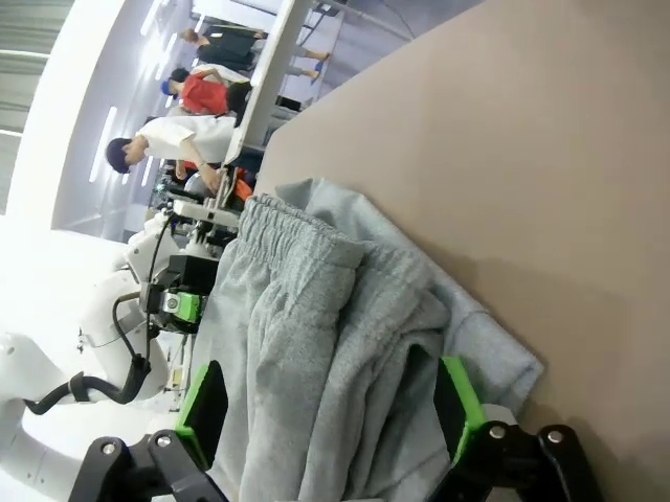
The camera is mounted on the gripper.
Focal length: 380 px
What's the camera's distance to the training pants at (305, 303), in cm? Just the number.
15.9
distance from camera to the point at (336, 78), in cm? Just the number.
348.4
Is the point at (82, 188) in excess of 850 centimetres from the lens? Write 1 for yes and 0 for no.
0
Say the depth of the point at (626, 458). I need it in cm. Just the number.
7.6
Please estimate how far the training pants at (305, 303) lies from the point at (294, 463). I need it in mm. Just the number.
70
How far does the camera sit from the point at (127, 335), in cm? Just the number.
42.1
